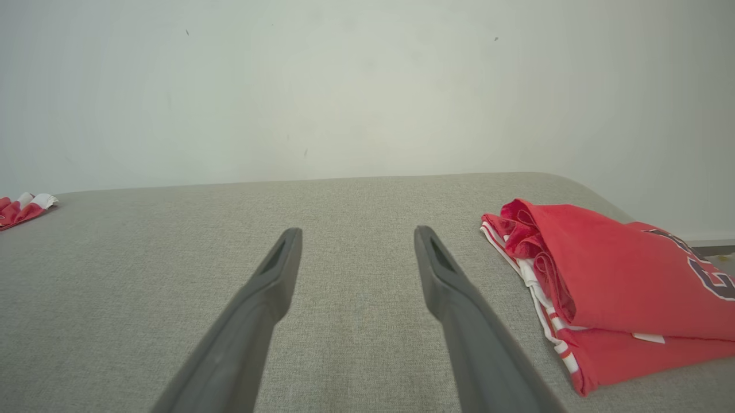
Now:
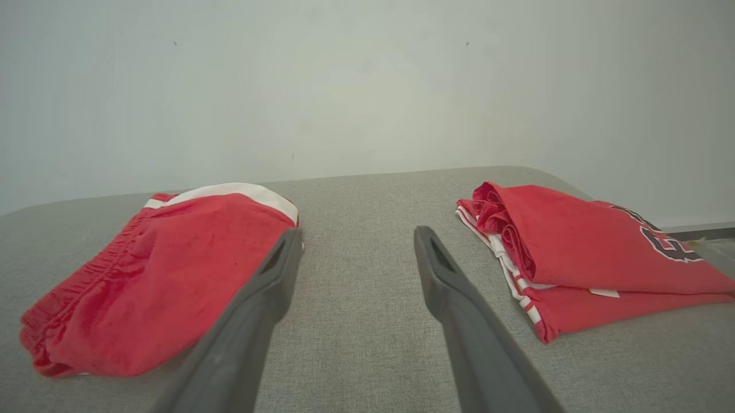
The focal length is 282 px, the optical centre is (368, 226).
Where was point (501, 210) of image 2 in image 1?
[533, 233]
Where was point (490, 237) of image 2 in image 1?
[520, 262]
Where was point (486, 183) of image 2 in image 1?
[516, 200]
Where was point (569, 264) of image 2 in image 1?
[613, 305]
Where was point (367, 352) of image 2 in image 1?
[380, 395]
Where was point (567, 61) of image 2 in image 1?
[603, 61]
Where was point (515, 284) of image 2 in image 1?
[549, 322]
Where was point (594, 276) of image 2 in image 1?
[636, 316]
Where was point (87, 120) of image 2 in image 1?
[98, 110]
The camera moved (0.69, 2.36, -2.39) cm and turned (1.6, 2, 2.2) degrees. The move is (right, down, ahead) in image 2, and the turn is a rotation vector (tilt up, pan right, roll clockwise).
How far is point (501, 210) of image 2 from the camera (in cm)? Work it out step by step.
In image 1: (533, 233)
Lens distortion: small
Without the rotation = (533, 233) rotated by (-1.6, -2, -2.2) degrees = (520, 235)
Disparity in y = 235 - 210 = 25 px
Pixels from centre = 235 - 226 = 9 px
Depth = (focal length × move down - pixels from centre × move ahead) / disparity = (282 × 2.36 - 9 × (-2.39)) / 25 = (665.52 - (-21.51)) / 25 = 687.03 / 25 = 27.5 cm
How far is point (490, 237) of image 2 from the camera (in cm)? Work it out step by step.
In image 1: (520, 262)
Lens distortion: small
Without the rotation = (520, 262) rotated by (-1.6, -2, -2.2) degrees = (509, 264)
Disparity in y = 264 - 237 = 27 px
Pixels from centre = 264 - 226 = 38 px
Depth = (focal length × move down - pixels from centre × move ahead) / disparity = (282 × 2.36 - 38 × (-2.39)) / 27 = (665.52 - (-90.82)) / 27 = 756.34 / 27 = 28.0 cm
